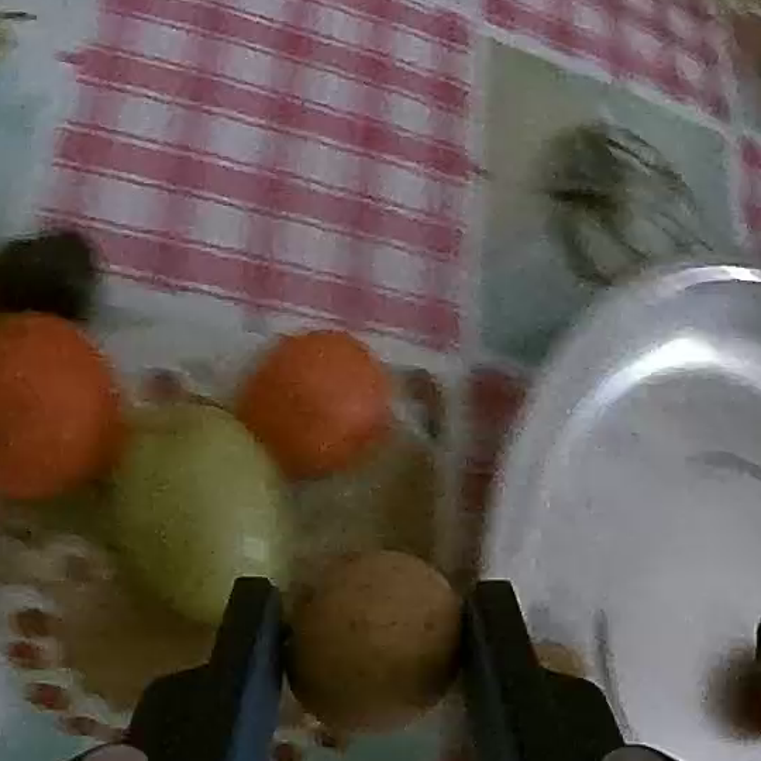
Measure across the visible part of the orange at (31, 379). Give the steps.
True span ≈ 3.8 cm
Endpoints: (31, 313), (31, 499)
Span in the image = 499 - 313 = 186 px
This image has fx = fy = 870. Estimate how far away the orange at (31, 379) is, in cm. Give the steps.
Distance from the camera = focal length * true span / span in the image = 870 * 3.8 / 186 = 17.8 cm
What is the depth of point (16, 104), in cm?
21.0
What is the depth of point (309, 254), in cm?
23.3
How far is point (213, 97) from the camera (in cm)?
23.3
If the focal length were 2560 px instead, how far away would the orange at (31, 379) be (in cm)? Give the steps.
Distance from the camera = focal length * true span / span in the image = 2560 * 3.8 / 186 = 52.3 cm
